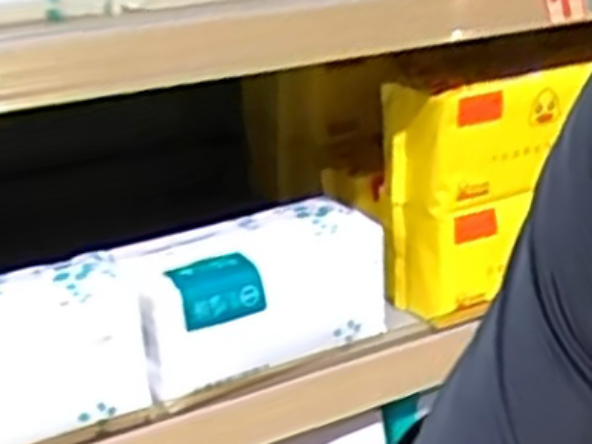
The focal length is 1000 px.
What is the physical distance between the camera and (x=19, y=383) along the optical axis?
27.12 inches

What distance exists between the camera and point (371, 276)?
0.80 meters

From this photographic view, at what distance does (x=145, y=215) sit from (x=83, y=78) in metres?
0.55

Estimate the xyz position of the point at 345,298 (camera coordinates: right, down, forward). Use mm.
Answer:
(40, 61, 796)

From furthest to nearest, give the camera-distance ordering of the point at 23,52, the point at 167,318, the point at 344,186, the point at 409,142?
the point at 344,186
the point at 409,142
the point at 167,318
the point at 23,52

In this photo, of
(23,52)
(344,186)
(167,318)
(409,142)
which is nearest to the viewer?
(23,52)

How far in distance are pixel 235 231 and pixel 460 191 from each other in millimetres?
185

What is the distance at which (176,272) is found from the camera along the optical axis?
755 mm

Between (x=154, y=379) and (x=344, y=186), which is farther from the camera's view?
(x=344, y=186)

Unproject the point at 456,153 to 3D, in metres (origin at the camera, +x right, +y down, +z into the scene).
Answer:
(0.130, -0.055, 0.796)

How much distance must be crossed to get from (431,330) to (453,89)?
0.20 meters

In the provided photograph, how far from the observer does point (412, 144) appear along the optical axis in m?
0.81

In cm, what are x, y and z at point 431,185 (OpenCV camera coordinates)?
(11.2, -3.0, 82.0)

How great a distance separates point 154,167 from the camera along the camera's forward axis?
1.10m

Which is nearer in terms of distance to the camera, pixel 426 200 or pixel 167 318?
pixel 167 318

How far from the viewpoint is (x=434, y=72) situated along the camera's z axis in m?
0.80

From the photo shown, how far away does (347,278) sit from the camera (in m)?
0.79

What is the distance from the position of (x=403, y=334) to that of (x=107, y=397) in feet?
0.82

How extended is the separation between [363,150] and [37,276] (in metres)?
0.38

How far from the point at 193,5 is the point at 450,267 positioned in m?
0.31

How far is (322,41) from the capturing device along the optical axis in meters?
0.67

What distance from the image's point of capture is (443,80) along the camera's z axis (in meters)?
0.80
